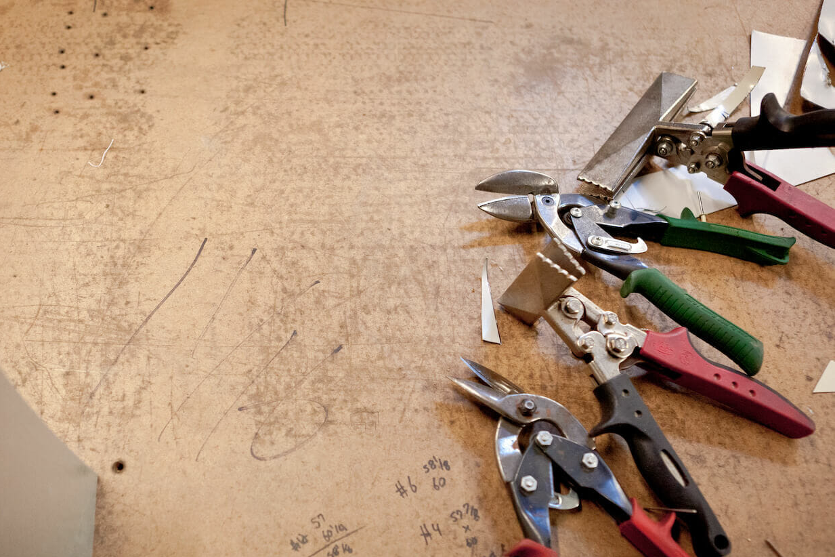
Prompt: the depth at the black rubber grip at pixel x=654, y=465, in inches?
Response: 18.9 inches

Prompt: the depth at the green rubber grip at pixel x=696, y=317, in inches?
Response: 20.0 inches

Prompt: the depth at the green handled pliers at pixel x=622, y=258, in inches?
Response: 21.8 inches

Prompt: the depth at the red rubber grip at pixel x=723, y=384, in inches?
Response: 19.5 inches

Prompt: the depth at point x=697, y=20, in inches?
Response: 27.6 inches

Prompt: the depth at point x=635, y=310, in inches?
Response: 22.0 inches

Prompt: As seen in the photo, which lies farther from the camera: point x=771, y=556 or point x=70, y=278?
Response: point x=70, y=278

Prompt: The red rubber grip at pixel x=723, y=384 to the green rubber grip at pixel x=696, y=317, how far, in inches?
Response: 1.9 inches

